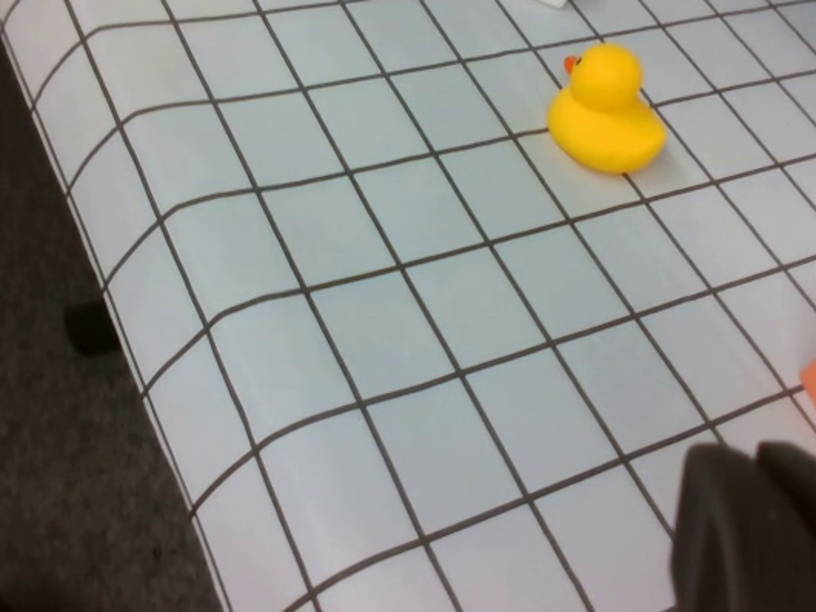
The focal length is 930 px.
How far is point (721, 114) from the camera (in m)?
0.445
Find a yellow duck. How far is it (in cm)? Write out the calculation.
Location: (601, 122)
Edge pixels: (580, 59), (623, 171)
Apparent span = √((623 - 580)² + (171 - 59)²) = 120 px
Real span ≈ 5.1 cm
Distance from the camera = focal length · real span / apparent span = 930 · 5.1 / 120 = 39.5 cm
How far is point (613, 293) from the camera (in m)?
0.365
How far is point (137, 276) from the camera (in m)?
0.342
